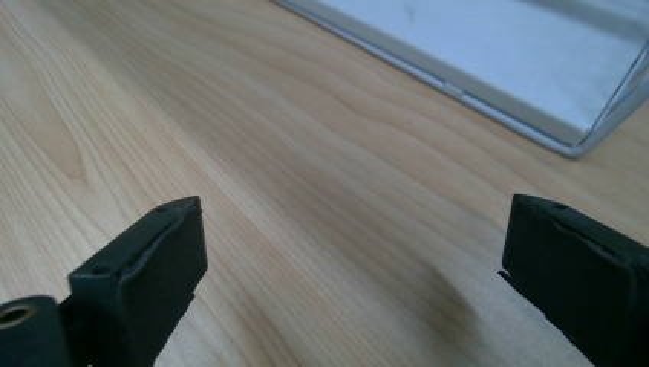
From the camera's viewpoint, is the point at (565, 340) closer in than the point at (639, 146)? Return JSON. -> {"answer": true}
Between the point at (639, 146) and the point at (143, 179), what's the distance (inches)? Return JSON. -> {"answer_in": 8.3}
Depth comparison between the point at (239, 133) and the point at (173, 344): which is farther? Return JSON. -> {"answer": "point at (239, 133)"}
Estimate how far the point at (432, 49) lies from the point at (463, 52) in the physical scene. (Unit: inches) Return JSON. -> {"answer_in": 0.5}
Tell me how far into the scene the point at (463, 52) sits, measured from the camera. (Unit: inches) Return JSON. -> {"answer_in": 6.0}
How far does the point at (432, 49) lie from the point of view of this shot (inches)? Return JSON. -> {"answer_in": 6.1}
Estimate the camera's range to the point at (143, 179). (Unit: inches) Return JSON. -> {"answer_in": 5.4}
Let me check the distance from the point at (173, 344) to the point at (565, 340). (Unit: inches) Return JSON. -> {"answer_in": 4.9}
